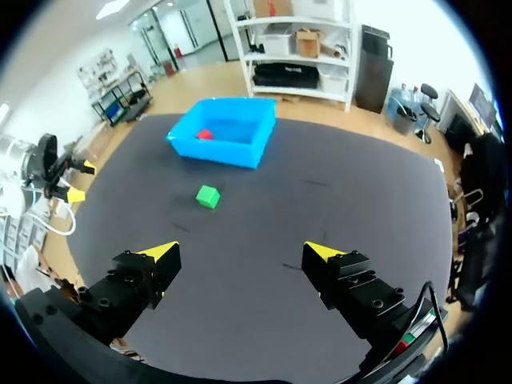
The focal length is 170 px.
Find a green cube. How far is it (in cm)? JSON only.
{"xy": [209, 196], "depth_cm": 30.6}
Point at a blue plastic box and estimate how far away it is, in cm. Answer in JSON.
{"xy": [241, 123], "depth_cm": 44.0}
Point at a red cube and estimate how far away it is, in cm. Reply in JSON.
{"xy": [205, 134], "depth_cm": 39.9}
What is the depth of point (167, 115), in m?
0.58
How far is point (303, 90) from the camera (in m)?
1.50
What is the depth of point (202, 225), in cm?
30.9
